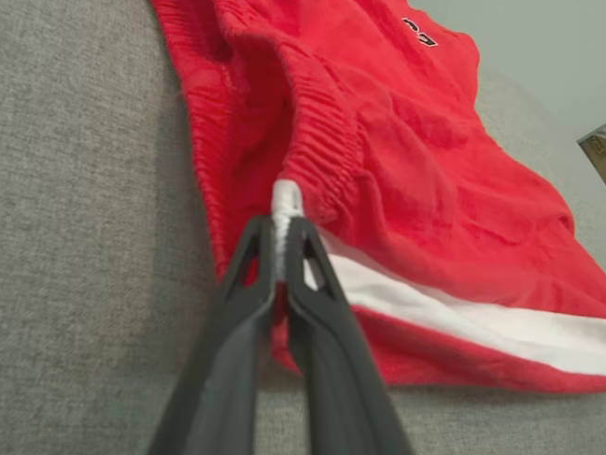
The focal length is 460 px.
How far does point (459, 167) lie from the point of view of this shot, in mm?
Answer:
251 millimetres
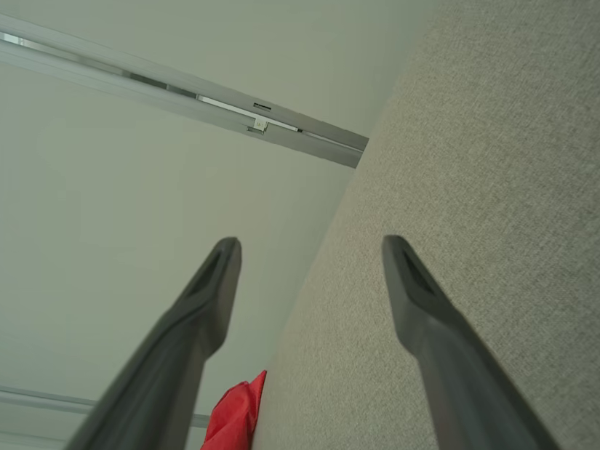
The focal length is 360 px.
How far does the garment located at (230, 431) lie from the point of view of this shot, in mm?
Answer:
538 millimetres
